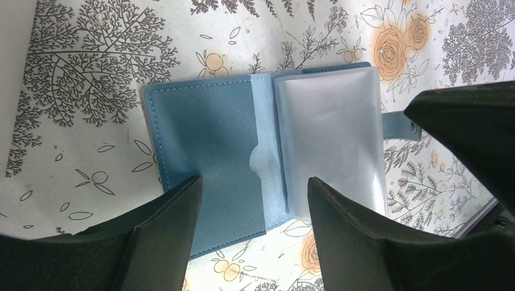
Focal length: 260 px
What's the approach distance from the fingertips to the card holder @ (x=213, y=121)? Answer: 2.8cm
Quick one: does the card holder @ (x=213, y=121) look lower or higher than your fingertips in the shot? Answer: Higher
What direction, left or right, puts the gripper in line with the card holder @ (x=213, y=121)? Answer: Left
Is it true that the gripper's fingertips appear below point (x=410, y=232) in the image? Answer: No
